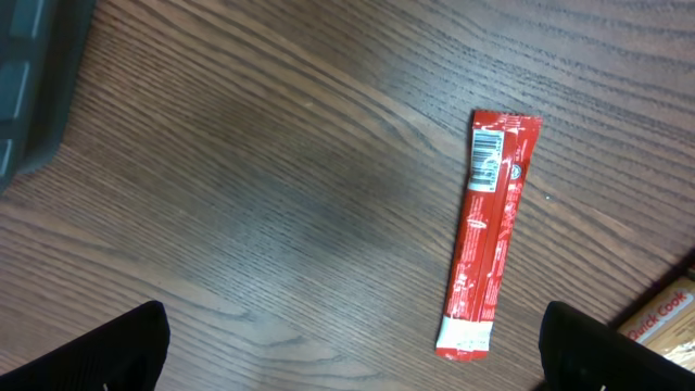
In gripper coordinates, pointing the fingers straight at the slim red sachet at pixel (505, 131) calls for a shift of 3.3 inches to the right and 0.8 inches up.
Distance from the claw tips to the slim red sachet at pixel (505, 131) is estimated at 5.6 inches.
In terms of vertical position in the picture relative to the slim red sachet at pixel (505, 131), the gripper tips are further down.
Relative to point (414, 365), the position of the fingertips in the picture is higher.
